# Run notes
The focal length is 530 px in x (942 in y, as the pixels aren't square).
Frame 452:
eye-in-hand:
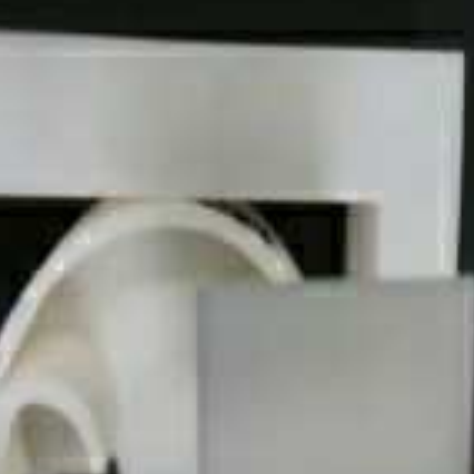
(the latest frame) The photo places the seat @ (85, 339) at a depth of fifteen centimetres.
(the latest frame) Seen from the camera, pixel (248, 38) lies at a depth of fifteen centimetres.
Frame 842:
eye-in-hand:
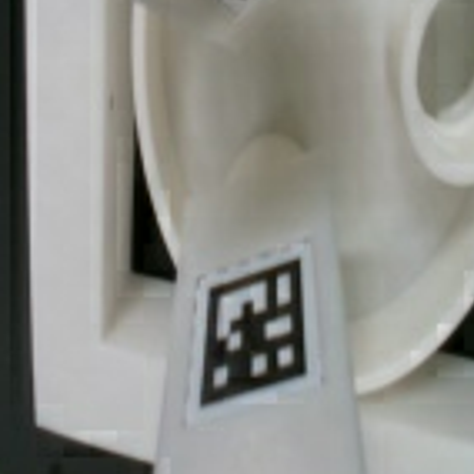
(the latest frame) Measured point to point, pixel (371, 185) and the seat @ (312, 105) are two centimetres apart.
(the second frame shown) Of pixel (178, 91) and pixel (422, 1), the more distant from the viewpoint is pixel (178, 91).
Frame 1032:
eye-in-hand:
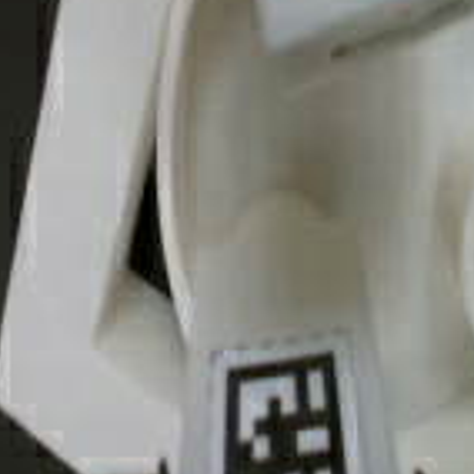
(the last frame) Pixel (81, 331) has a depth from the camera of thirteen centimetres.
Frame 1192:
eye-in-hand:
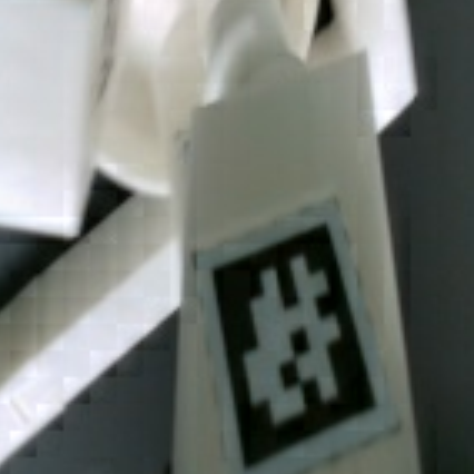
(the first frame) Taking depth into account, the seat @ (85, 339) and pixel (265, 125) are six centimetres apart.
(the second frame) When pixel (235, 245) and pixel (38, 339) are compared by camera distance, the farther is pixel (38, 339).
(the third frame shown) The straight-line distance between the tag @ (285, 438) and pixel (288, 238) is four centimetres.
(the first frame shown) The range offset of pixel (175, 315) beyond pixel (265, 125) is three centimetres.
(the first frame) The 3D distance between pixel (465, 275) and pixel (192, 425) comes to nine centimetres.
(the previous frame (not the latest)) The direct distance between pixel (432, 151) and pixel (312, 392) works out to seven centimetres.
